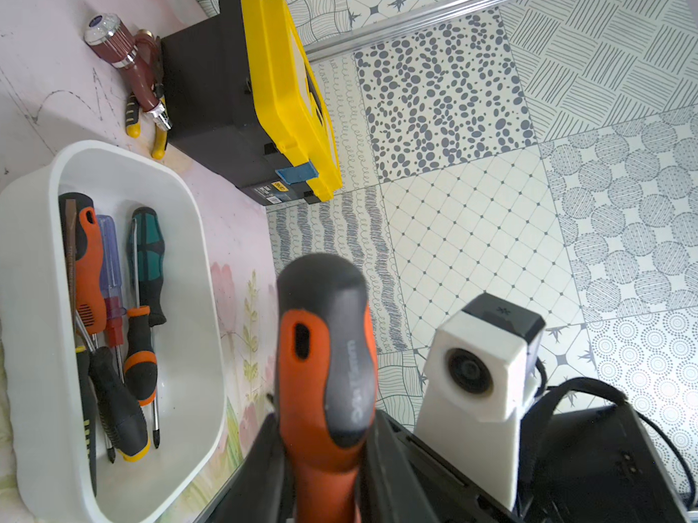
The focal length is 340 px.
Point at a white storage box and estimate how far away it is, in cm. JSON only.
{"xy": [125, 182], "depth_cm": 30.8}
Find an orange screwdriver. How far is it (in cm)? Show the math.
Location: (326, 383)
Edges: (275, 401), (374, 401)
Apparent size = 374 - 275 = 99 px
True size ≈ 2.2 cm
Distance from the camera = focal length · true size / apparent size = 340 · 2.2 / 99 = 7.6 cm
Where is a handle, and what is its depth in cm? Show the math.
Location: (122, 417)
Edges: (90, 354), (142, 458)
Apparent size = √((142 - 90)² + (458 - 354)²) = 116 px
True size ≈ 8.8 cm
Distance from the camera = focal length · true size / apparent size = 340 · 8.8 / 116 = 25.8 cm
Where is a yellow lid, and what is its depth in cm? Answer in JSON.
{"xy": [290, 104], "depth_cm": 40.0}
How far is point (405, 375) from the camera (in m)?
0.75
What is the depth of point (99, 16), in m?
0.33
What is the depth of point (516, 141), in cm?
73.9
